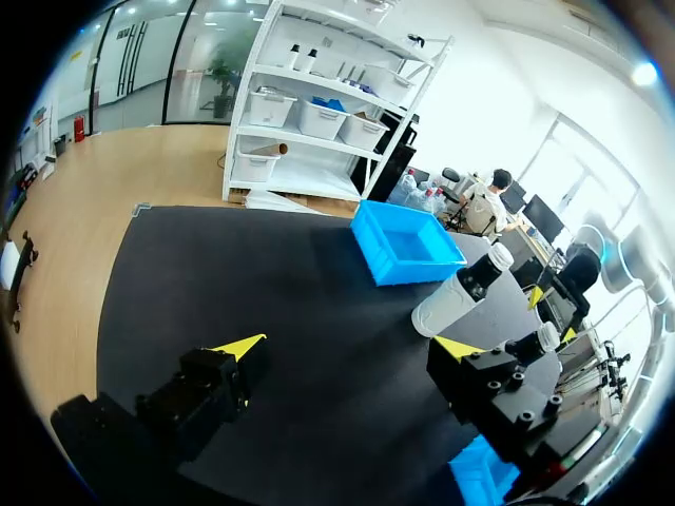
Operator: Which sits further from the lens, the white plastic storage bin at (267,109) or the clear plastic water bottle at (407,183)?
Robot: The clear plastic water bottle.
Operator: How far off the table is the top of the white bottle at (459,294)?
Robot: Roughly 0.191 m.
